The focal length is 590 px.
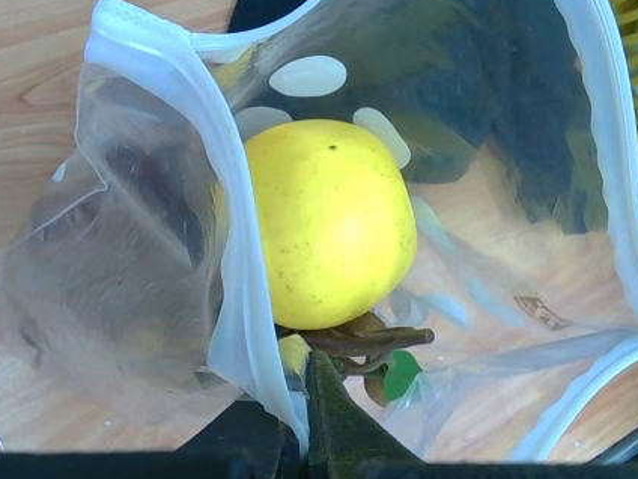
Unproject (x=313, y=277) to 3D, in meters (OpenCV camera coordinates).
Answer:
(-0.002, 0.013, 0.191)

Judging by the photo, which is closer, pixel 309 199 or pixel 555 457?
pixel 309 199

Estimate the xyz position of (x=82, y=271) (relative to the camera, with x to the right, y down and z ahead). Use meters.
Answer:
(-0.125, 0.017, 0.306)

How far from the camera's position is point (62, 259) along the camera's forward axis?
0.304 meters

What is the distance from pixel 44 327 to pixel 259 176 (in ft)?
0.591

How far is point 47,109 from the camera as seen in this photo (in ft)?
1.008

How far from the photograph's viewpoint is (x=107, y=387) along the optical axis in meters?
0.313

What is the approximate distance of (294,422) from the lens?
9.3 cm

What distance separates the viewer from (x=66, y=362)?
1.007 ft

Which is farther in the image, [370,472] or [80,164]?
[80,164]

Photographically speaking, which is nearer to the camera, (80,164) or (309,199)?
(309,199)

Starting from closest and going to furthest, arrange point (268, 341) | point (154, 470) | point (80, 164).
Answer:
point (154, 470)
point (268, 341)
point (80, 164)

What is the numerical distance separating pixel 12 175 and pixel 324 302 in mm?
198

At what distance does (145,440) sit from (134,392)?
0.098 ft

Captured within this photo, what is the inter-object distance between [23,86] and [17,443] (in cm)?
18.6

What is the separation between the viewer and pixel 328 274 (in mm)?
192

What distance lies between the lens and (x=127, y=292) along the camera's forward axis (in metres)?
0.306

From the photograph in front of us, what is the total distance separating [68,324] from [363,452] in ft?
0.871

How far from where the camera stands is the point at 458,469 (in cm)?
3.4

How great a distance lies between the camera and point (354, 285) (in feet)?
0.646

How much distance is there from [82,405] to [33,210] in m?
0.108

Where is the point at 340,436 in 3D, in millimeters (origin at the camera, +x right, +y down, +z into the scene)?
(3, 29, 86)

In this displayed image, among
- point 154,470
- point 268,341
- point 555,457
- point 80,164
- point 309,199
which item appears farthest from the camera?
point 555,457
